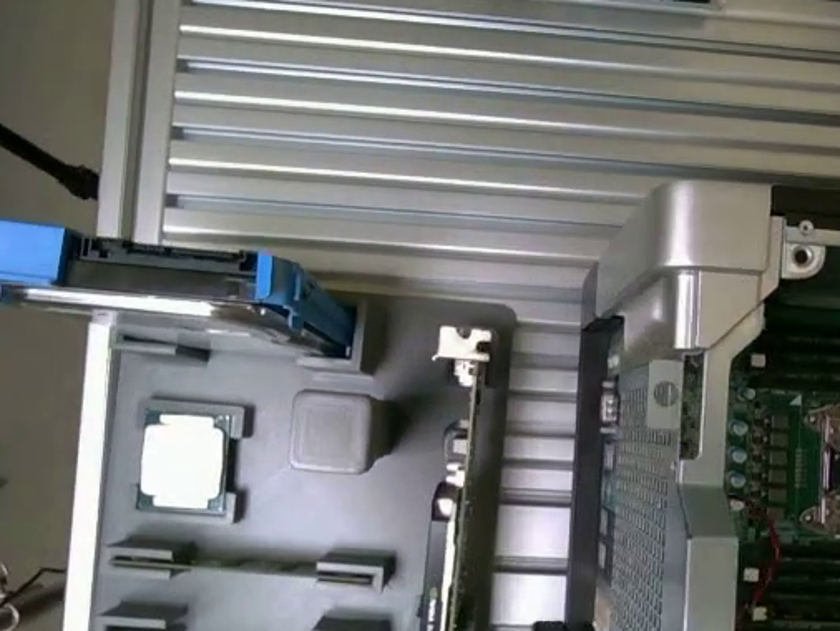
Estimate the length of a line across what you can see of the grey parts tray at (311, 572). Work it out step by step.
Actual size ≈ 21.7 cm
Edge pixels: (110, 459), (499, 488)
Apparent size = √((499 − 110)² + (488 − 459)²) = 390 px
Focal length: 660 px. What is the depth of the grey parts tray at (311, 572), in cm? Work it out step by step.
Distance from the camera = focal length × actual size / apparent size = 660 × 21.7 / 390 = 36.7 cm
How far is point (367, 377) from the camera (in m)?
0.37
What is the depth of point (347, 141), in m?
0.38
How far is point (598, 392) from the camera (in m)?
0.36
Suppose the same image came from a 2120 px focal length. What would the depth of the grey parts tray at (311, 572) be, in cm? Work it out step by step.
Distance from the camera = focal length × actual size / apparent size = 2120 × 21.7 / 390 = 118.0 cm
